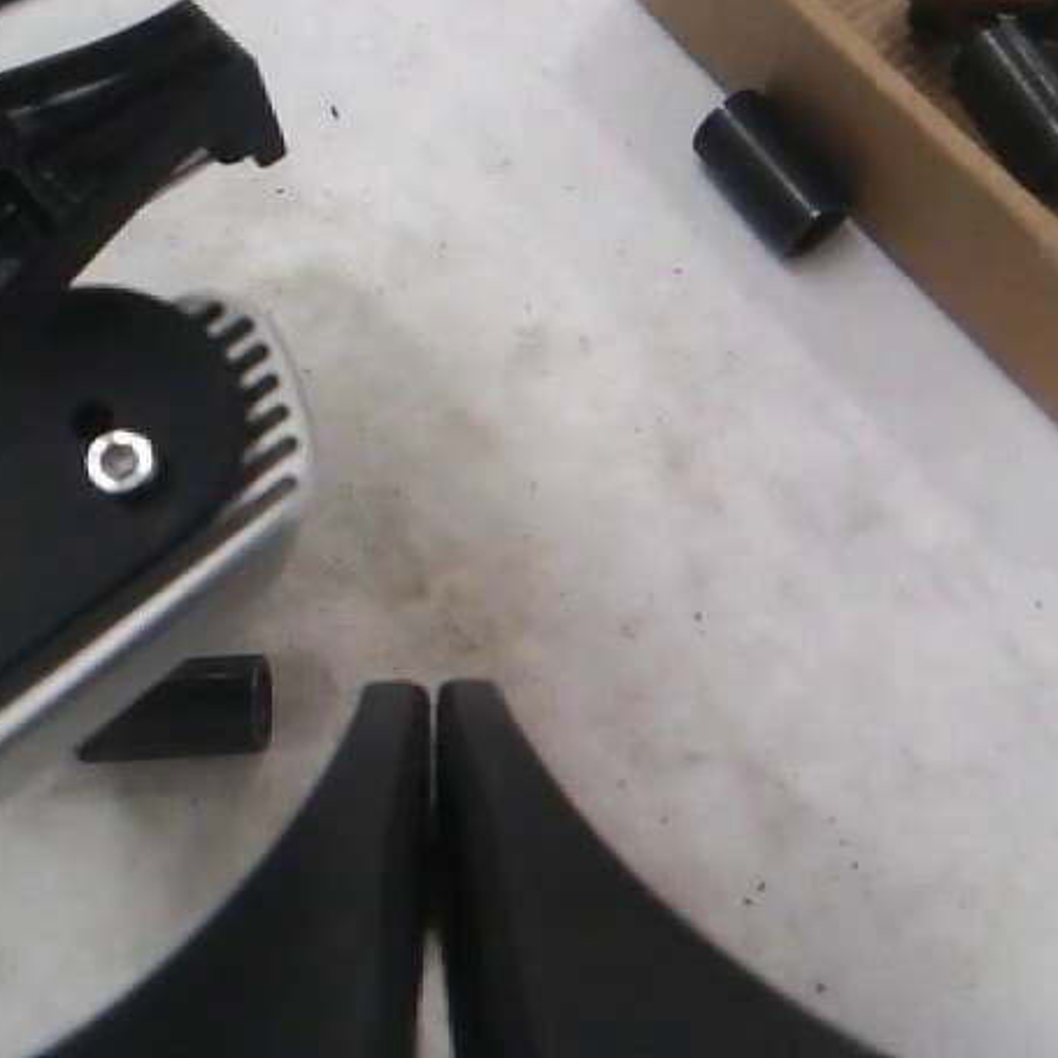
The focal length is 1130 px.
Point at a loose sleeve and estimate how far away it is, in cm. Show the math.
Position in the image: (773, 170)
Opposite edges: (715, 108), (823, 238)
Apparent span = sqrt((823 - 715)^2 + (238 - 108)^2) = 169 px
Actual span ≈ 3.7 cm
Depth = focal length * actual span / apparent span = 1130 * 3.7 / 169 = 24.7 cm
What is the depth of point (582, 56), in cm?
27.2
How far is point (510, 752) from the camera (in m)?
0.10
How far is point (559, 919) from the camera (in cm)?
7.4
